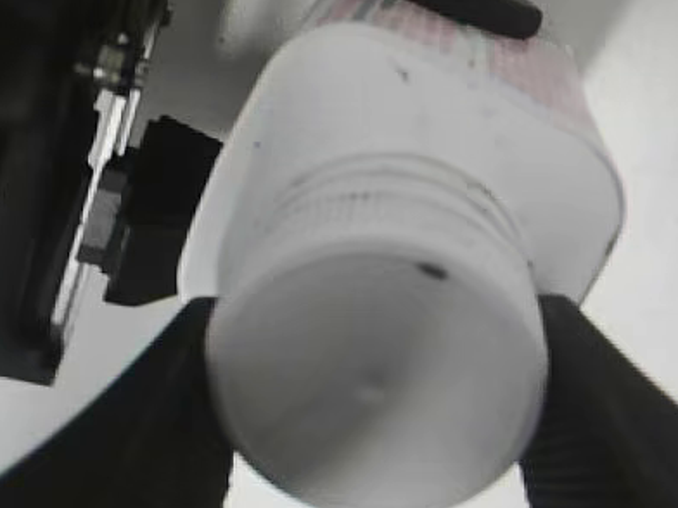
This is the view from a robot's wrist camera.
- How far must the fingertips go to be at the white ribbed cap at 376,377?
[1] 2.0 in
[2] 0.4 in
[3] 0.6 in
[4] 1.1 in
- 4
